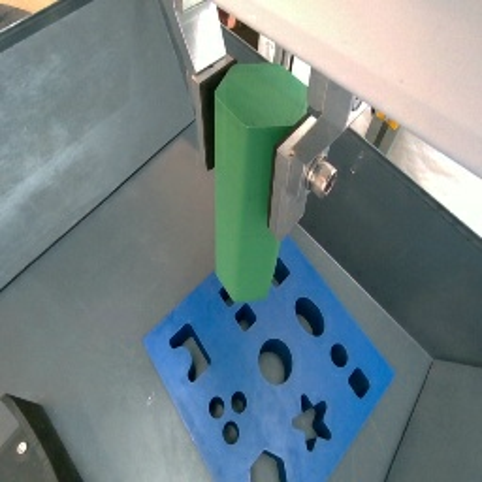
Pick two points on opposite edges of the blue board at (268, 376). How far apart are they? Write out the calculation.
Actual span: about 22.9 cm
Edges: (192, 436), (348, 315)
Span in pixels = sqrt((348 - 192)^2 + (436 - 315)^2) = 197 px
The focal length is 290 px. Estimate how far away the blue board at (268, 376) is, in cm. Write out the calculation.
Depth = focal length * actual span / span in pixels = 290 * 22.9 / 197 = 33.7 cm
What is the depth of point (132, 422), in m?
0.379
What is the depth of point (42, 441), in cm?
32.4
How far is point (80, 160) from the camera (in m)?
0.475
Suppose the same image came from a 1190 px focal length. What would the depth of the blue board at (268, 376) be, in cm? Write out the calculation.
Depth = focal length * actual span / span in pixels = 1190 * 22.9 / 197 = 138.3 cm
